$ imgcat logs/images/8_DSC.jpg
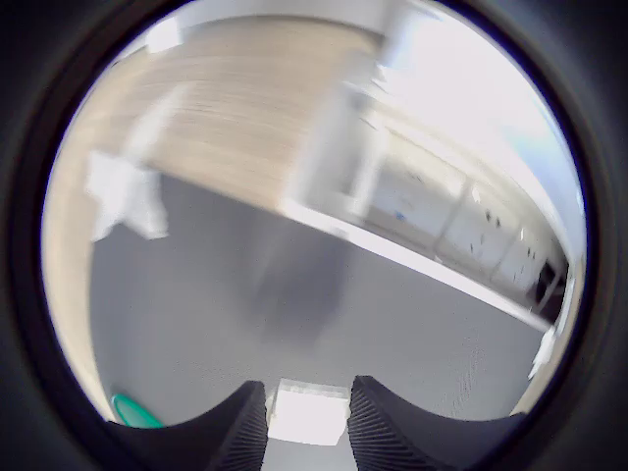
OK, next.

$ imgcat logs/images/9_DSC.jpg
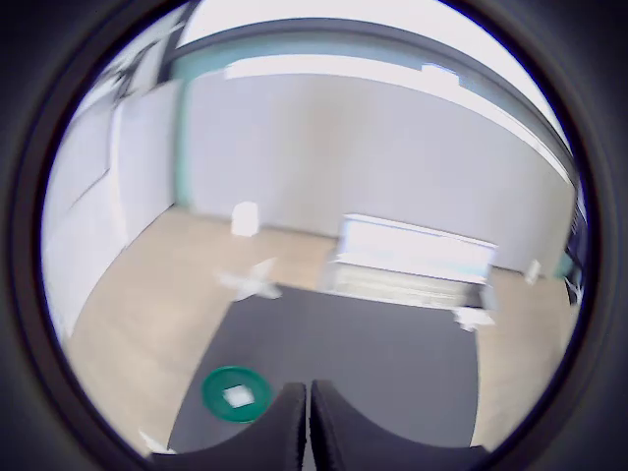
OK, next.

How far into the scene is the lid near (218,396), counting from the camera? 257 mm
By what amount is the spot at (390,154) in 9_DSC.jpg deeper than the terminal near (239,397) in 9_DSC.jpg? 154 mm
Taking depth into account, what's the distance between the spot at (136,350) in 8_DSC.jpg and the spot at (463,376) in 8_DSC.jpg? 188 mm
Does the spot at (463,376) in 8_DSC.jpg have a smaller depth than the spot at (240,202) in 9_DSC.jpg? yes
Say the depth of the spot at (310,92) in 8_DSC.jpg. 118 mm
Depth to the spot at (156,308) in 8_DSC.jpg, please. 108 mm
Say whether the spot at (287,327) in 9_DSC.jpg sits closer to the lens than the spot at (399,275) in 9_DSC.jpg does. yes
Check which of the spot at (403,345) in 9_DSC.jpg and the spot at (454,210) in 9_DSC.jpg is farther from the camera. the spot at (454,210) in 9_DSC.jpg
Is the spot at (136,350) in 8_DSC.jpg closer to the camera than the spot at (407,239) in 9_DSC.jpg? yes
